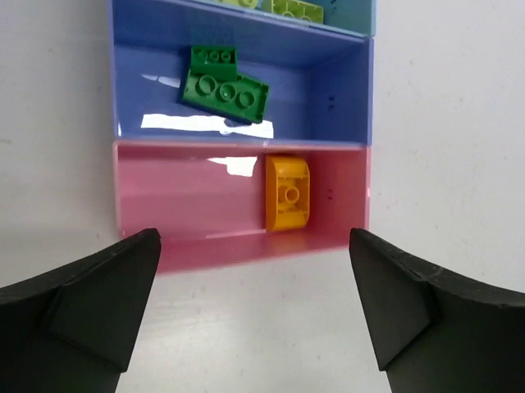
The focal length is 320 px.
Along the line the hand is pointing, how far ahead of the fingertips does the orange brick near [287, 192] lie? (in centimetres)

9.0cm

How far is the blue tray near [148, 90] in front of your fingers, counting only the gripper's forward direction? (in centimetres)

12.3cm

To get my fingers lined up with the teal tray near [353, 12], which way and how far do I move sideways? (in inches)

2.8in right

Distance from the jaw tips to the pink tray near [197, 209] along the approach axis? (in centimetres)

7.2cm

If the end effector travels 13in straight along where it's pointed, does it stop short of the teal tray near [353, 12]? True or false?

false

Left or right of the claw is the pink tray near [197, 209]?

left

